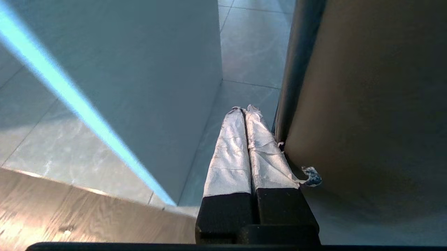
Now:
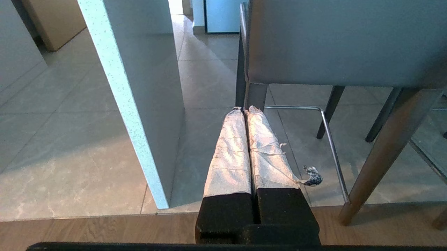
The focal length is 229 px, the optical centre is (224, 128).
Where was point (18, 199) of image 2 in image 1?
[47, 155]
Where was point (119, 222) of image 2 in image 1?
[127, 207]
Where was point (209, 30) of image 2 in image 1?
out of view
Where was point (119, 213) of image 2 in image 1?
[129, 197]
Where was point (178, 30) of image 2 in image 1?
out of view
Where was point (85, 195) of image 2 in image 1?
[102, 167]
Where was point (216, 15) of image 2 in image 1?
out of view
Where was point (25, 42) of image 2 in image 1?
out of view
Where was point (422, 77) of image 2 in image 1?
out of view
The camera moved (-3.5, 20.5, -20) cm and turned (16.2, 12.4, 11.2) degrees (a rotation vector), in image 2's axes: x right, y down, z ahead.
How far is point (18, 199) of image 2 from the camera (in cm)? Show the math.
Same point in image 1: (47, 155)
Lens distortion: small
Corrected for the turn = (47, 155) rotated by (-16.2, -12.4, -11.2) degrees = (-60, 296)
Parallax in y = 296 - 199 = 97 px
Pixels from centre = 296 - 128 = 168 px
Depth = (focal length × move down - pixels from centre × move ahead) / parallax = (229 × 20.5 - 168 × (-20)) / 97 = (4694.5 - (-3360)) / 97 = 8054.5 / 97 = 83.0 cm
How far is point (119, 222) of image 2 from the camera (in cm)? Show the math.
Same point in image 1: (127, 207)
Lens distortion: small
Corrected for the turn = (127, 207) rotated by (-16.2, -12.4, -11.2) degrees = (67, 338)
Parallax in y = 338 - 222 = 116 px
Pixels from centre = 338 - 128 = 210 px
Depth = (focal length × move down - pixels from centre × move ahead) / parallax = (229 × 20.5 - 210 × (-20)) / 116 = (4694.5 - (-4200)) / 116 = 8894.5 / 116 = 76.7 cm
